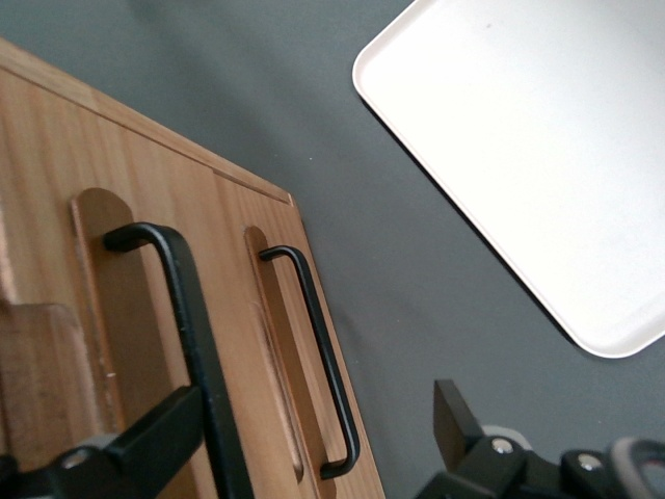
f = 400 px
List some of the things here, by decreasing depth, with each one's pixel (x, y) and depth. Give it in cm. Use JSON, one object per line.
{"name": "white tray", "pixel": [542, 122], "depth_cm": 37.1}
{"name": "wooden cabinet", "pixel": [60, 138], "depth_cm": 15.7}

